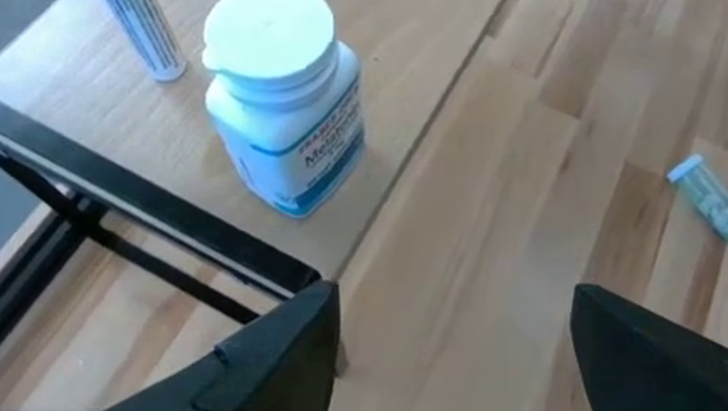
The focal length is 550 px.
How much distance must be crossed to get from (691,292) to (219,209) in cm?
31.9

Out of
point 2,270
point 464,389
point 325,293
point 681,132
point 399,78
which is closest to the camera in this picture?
point 325,293

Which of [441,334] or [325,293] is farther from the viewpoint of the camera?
[441,334]

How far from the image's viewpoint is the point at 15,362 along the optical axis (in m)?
0.362

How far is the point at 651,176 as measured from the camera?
39.7 centimetres

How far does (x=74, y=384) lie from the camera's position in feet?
1.162

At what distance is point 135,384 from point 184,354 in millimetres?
33

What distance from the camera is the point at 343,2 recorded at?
28.3cm

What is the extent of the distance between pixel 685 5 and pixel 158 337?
510mm

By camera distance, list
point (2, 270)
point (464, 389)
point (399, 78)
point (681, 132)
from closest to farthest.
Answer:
point (399, 78) < point (464, 389) < point (2, 270) < point (681, 132)

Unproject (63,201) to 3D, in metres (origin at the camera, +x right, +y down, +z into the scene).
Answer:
(-0.189, -0.003, 0.363)

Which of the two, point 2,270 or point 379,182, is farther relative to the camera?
point 2,270

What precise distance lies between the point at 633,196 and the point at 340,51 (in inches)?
11.74

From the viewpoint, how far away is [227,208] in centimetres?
23.6

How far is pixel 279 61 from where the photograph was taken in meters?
0.162

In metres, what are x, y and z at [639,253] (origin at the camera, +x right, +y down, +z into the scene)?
(0.198, 0.034, 0.372)

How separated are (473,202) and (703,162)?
187 mm

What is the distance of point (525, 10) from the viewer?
0.470 meters

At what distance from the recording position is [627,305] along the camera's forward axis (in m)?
0.088

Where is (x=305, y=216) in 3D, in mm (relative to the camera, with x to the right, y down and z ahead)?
(-24, 5, 230)

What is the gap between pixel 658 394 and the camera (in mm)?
72

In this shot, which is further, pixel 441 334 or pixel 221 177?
pixel 441 334

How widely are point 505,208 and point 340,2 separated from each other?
190mm
